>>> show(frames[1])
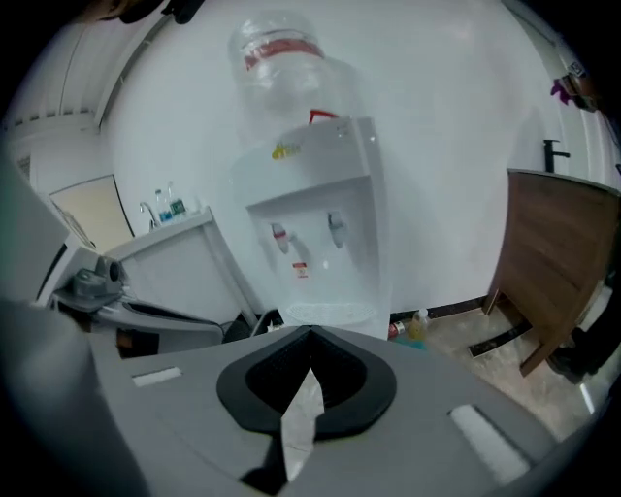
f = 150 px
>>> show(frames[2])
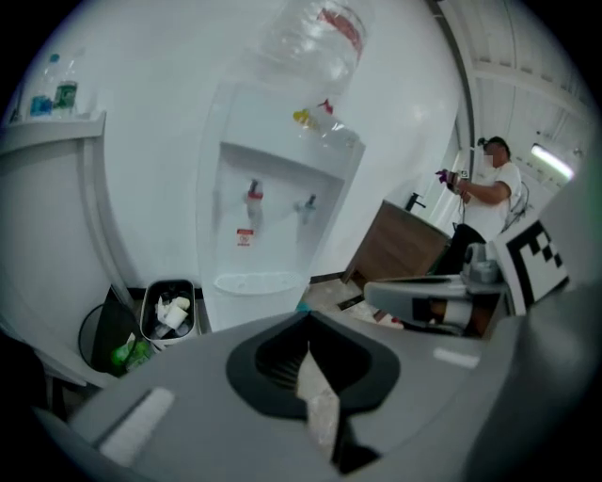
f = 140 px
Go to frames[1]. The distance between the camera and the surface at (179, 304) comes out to 0.480 m.
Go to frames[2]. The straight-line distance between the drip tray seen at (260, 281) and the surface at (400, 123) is 0.980 m.
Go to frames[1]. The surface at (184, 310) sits 0.503 m from the camera.
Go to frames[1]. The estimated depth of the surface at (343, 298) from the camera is 0.341 m.
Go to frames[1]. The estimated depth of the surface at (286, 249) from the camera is 0.328 m.
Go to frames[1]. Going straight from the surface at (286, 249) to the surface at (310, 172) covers 0.174 m.
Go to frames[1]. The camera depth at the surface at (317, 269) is 0.328 m.
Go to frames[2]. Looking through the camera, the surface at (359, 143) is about 0.239 m away.
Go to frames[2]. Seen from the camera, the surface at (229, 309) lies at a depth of 0.346 m.
